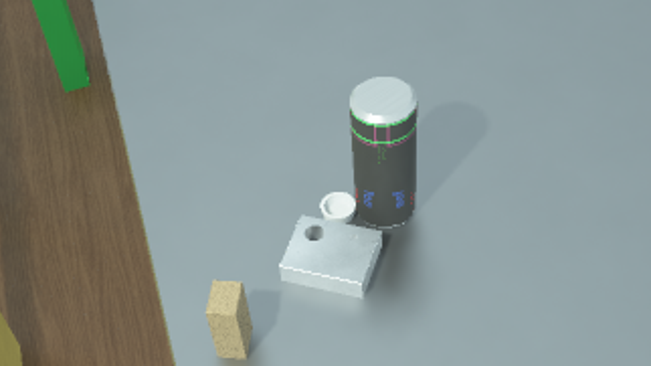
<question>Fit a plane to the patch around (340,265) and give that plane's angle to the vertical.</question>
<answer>90°</answer>
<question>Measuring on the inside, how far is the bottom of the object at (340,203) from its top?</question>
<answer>0.010 m</answer>
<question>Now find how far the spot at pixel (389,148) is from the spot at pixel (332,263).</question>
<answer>0.108 m</answer>
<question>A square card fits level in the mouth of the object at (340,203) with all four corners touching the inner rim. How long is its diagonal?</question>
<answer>0.025 m</answer>
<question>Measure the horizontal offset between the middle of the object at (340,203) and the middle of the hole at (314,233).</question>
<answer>0.042 m</answer>
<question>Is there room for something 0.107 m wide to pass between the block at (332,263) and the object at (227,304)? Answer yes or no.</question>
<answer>no</answer>
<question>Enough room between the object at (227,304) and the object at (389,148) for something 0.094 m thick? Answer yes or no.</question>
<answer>yes</answer>
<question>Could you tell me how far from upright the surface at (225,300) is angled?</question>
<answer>89°</answer>
